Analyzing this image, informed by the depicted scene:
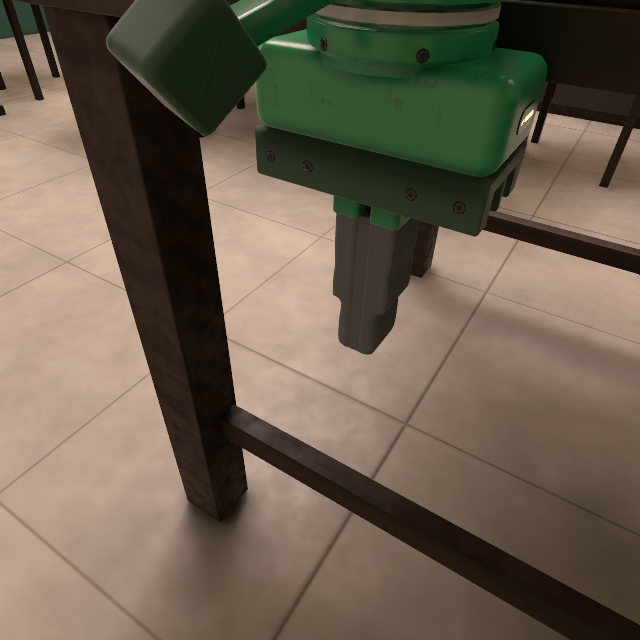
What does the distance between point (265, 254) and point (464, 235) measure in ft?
1.98

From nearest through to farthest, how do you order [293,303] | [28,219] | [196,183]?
[196,183], [293,303], [28,219]

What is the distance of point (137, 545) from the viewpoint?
72.3 centimetres

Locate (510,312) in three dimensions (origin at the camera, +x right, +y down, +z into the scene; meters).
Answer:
(0.464, -0.018, 1.174)

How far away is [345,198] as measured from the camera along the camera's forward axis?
0.608 feet

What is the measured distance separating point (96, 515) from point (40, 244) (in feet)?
3.01

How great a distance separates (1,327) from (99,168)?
875 millimetres

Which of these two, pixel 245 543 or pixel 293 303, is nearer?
pixel 245 543

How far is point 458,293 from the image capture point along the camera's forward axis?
1.23 m

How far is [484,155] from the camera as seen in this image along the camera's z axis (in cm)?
14.8

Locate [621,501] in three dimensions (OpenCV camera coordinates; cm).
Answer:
(49.7, 29.9, 79.4)

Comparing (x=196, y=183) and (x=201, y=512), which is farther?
(x=201, y=512)

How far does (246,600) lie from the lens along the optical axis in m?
0.67

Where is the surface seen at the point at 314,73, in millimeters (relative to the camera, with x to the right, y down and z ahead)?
(-2, -84, 163)

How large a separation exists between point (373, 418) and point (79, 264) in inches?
35.61

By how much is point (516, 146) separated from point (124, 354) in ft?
3.30

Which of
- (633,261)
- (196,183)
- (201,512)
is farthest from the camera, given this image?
(633,261)

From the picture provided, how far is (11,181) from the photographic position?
5.524 ft

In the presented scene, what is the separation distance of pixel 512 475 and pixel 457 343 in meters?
0.34

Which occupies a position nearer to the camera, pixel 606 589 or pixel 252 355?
pixel 606 589

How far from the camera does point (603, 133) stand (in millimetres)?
2203

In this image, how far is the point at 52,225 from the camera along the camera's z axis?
1.45 metres

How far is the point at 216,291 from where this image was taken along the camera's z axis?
1.740 feet
